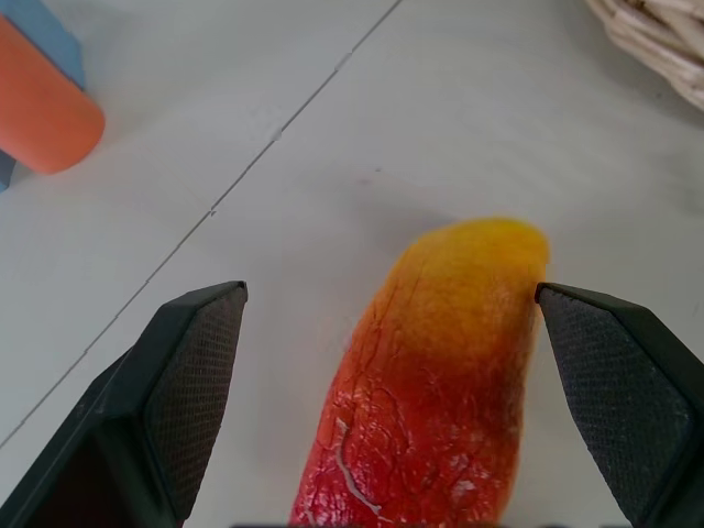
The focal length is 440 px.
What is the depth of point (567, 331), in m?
0.088
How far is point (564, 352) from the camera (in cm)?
8.9
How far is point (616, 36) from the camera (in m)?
0.150
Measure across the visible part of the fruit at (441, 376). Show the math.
Actual size ≈ 4.1 cm
Opposite edges: (341, 362), (522, 389)
Size in the image = √((522 − 341)² + (389 − 362)²) = 183 px
